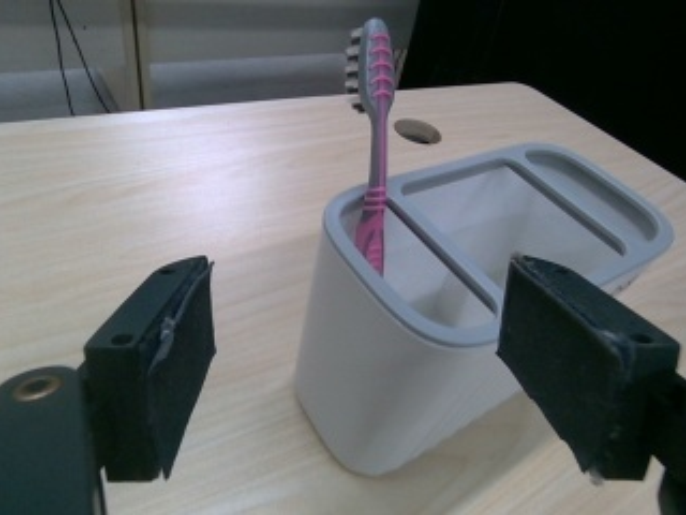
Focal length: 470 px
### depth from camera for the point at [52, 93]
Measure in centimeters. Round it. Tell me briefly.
The z-distance from the camera to the point at [52, 93] is 131 cm.

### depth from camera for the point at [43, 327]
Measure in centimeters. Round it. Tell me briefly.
The z-distance from the camera to the point at [43, 327] is 23 cm.

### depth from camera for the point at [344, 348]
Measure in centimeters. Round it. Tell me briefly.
The z-distance from the camera to the point at [344, 348] is 17 cm.

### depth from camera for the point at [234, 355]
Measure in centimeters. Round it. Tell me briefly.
The z-distance from the camera to the point at [234, 355] is 24 cm.

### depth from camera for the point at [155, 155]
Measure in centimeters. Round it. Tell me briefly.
The z-distance from the camera to the point at [155, 155] is 35 cm.

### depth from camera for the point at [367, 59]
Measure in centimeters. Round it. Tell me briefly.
The z-distance from the camera to the point at [367, 59] is 16 cm.

